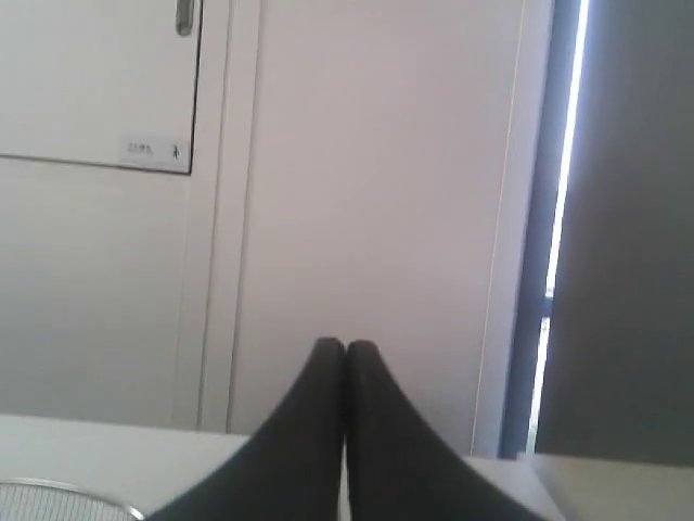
The true width of the small label is 6.5 cm.
The real-world length of the small label comes to approximately 14.5 cm.
The small label has a depth from the camera of 111.1 cm.
